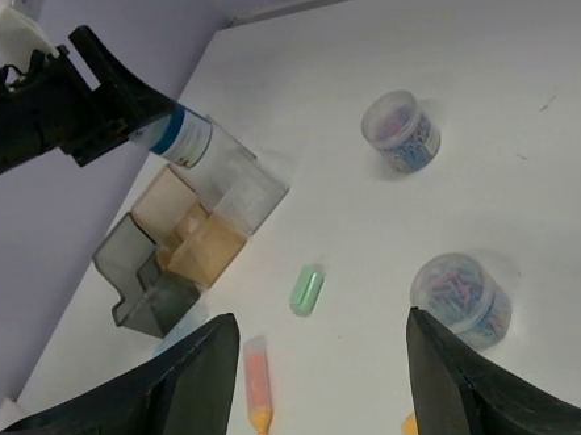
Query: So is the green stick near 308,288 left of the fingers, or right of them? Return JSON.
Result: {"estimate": "left"}
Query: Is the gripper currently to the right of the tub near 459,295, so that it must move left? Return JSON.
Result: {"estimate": false}
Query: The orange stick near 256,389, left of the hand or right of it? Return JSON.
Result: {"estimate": "left"}
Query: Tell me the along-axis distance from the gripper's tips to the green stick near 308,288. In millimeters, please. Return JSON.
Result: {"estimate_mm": 214}
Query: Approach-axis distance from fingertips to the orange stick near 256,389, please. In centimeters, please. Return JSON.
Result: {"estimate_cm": 13.5}
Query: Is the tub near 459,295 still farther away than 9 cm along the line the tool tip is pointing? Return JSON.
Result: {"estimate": true}
